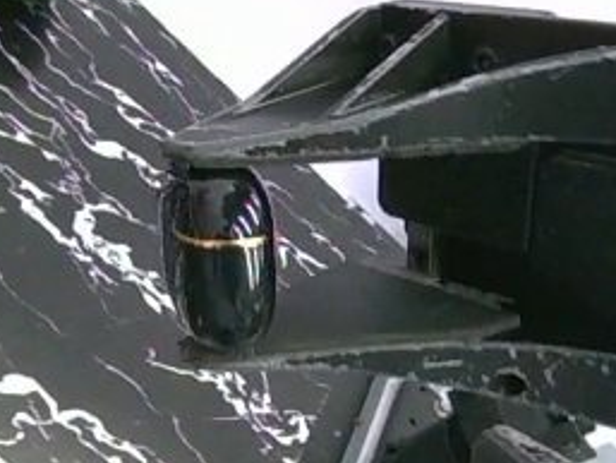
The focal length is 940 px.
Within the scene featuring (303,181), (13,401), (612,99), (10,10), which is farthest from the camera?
(303,181)

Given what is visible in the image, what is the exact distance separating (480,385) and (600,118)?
7.1 cm

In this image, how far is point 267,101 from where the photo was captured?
23.6cm

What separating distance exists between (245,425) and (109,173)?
20.1 cm

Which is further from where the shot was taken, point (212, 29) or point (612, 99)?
point (212, 29)

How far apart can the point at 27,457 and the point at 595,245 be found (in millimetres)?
345

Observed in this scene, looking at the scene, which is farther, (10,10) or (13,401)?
(10,10)

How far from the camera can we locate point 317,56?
247mm

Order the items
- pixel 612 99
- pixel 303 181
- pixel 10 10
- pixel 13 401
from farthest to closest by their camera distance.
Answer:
pixel 303 181 → pixel 10 10 → pixel 13 401 → pixel 612 99

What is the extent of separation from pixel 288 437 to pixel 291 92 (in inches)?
16.44

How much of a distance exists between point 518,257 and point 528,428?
1.080 ft

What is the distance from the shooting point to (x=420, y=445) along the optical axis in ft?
2.11

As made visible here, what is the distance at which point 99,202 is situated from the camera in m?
0.63

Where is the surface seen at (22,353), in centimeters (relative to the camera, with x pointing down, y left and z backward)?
(6.9, 16.2, -51.5)

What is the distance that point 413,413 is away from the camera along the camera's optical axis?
713 millimetres

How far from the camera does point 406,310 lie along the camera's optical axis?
24.6cm

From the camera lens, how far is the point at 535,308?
9.94 inches

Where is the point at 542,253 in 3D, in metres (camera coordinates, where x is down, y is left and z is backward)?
(0.006, -0.060, -0.247)

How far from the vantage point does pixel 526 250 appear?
25.0cm

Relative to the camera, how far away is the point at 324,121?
0.22 m

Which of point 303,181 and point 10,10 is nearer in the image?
point 10,10

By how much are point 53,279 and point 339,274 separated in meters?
0.34

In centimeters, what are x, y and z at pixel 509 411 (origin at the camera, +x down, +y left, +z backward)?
(10.8, -12.0, -56.4)
